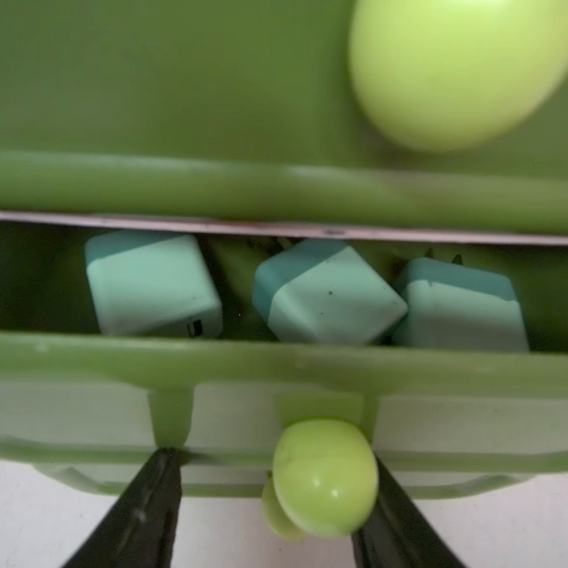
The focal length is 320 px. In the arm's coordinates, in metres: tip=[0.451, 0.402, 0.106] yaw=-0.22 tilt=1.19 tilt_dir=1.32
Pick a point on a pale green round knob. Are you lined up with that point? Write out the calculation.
Pale green round knob: at (324, 466)
Going straight down, the gripper lands at: (273, 469)
Error right in the picture ~ 0.009 m
Error up in the picture ~ -0.006 m
Picture right, in the arm's axes = (cos(yaw), sin(yaw)) = (cos(-0.22), sin(-0.22)) = (0.976, -0.218)
Picture up, in the arm's axes = (-sin(yaw), cos(yaw)) = (0.218, 0.976)
Move = error right * picture right + error up * picture up = 0.009 * (0.976, -0.218) + (-0.006) * (0.218, 0.976) = (0.007, -0.008) m
New position = tip + move = (0.451, 0.402) + (0.007, -0.008) = (0.458, 0.394) m
Distance to move = sqrt(0.007**2 + (-0.008)**2) = 0.011 m
Lined up (within 0.02 m)? 0.011 < 0.02, so yes
